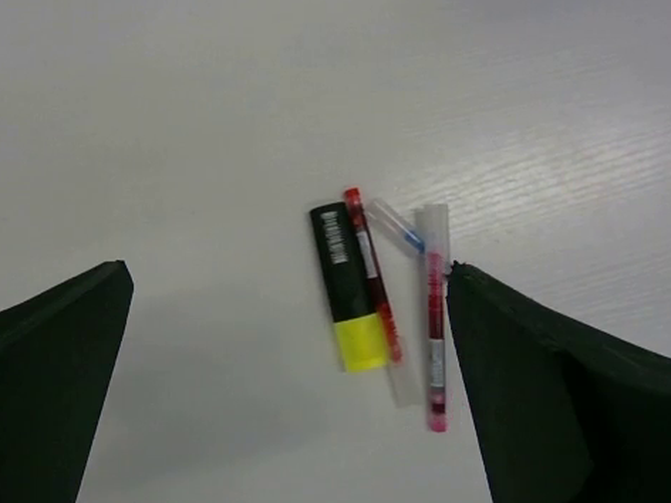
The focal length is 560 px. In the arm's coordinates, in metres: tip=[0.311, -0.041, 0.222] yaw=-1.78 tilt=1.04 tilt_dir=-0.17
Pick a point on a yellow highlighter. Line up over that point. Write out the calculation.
Yellow highlighter: pixel (346, 284)
Going straight down, the gripper lands at: (317, 287)
Offset right in the image ≈ 0.018 m
Offset up in the image ≈ 0.002 m
Image right, in the arm's axes = (cos(yaw), sin(yaw)) = (cos(-1.78), sin(-1.78)) = (-0.208, -0.978)
Image up, in the arm's axes = (-sin(yaw), cos(yaw)) = (0.978, -0.208)
Move = offset right · image right + offset up · image up = 0.018 · (-0.208, -0.978) + 0.002 · (0.978, -0.208) = (-0.002, -0.018) m
Goal = tip + move = (0.311, -0.041) + (-0.002, -0.018) = (0.309, -0.059) m
Length of the move = √((-0.002)² + (-0.018)²) = 0.018 m
Lined up already (within 0.02 m)? 0.018 < 0.02, so yes
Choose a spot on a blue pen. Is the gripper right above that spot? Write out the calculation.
Blue pen: pixel (391, 226)
Going straight down, the gripper lands at: (317, 287)
Offset right in the image ≈ 0.048 m
Offset up in the image ≈ 0.039 m
Image right, in the arm's axes = (cos(yaw), sin(yaw)) = (cos(-1.78), sin(-1.78)) = (-0.208, -0.978)
Image up, in the arm's axes = (-sin(yaw), cos(yaw)) = (0.978, -0.208)
Move = offset right · image right + offset up · image up = 0.048 · (-0.208, -0.978) + 0.039 · (0.978, -0.208) = (0.028, -0.055) m
Goal = tip + move = (0.311, -0.041) + (0.028, -0.055) = (0.339, -0.096) m
Length of the move = √(0.028² + (-0.055)²) = 0.062 m
Lined up (within 0.02 m)? 0.062 ≥ 0.02, so no
